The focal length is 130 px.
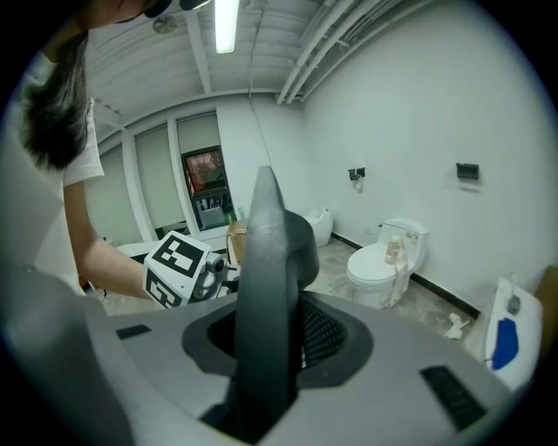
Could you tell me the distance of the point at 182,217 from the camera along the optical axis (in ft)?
6.544

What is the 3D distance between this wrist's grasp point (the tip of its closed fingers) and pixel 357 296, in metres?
1.084

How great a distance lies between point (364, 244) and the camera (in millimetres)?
1540

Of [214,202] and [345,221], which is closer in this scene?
[345,221]

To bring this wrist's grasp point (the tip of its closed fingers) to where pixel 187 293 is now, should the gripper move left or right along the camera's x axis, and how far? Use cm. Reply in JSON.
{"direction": "left", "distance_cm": 8.7}

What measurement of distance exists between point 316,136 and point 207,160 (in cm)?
188.7

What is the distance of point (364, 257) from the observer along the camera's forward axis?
84.3cm

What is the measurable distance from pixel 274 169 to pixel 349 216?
4.661ft

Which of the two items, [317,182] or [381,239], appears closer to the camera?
[381,239]

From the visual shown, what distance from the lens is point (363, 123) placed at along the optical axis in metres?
1.067

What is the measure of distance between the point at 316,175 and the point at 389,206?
53.23 inches

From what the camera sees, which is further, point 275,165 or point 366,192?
point 275,165

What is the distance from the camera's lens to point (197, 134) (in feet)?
5.822

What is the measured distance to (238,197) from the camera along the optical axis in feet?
6.911

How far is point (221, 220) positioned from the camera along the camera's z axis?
7.694 feet

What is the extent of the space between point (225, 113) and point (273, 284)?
2.683 meters

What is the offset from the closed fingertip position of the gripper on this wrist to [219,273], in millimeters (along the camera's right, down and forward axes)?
(-79, 16, 64)

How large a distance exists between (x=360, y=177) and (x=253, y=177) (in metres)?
1.594

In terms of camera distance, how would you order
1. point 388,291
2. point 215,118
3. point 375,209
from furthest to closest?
point 215,118
point 375,209
point 388,291

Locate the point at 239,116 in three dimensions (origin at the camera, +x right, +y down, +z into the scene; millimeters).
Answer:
(-691, -1845, 1799)

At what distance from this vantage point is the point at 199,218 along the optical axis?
2229 mm

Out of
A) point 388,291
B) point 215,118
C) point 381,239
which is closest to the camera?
point 388,291

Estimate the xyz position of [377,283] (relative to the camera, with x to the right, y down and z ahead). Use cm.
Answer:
(57.9, 34.7, 63.8)

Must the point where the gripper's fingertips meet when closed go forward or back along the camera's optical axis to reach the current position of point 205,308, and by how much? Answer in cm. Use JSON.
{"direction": "back", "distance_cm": 4.4}

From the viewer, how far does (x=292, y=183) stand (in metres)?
2.266

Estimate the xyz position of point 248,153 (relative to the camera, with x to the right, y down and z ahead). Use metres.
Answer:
(-0.533, -1.187, 1.994)

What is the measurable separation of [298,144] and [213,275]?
8.264 ft
